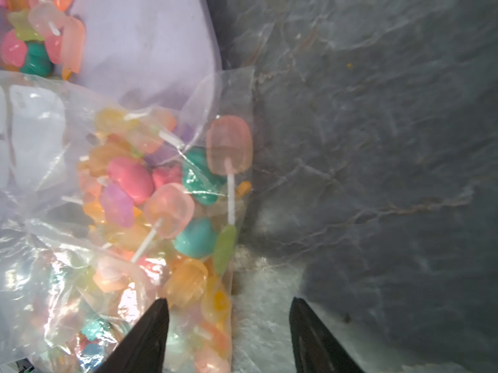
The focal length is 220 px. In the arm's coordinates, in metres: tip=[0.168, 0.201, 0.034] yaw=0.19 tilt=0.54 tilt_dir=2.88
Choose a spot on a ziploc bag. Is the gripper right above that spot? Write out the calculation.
Ziploc bag: at (19, 141)
Spot straight below the gripper: (250, 280)
Error right in the image ~ -0.129 m
Error up in the image ~ 0.067 m
Image right, in the arm's axes = (cos(yaw), sin(yaw)) = (cos(0.19), sin(0.19)) = (0.982, 0.189)
Image up, in the arm's axes = (-sin(yaw), cos(yaw)) = (-0.189, 0.982)
Move = error right * image right + error up * image up = -0.129 * (0.982, 0.189) + 0.067 * (-0.189, 0.982) = (-0.139, 0.041) m
Goal = tip + move = (0.168, 0.201) + (-0.139, 0.041) = (0.029, 0.242) m
Length of the move = sqrt((-0.139)**2 + 0.041**2) = 0.145 m
Lined up (within 0.02 m)? 0.145 >= 0.02, so no
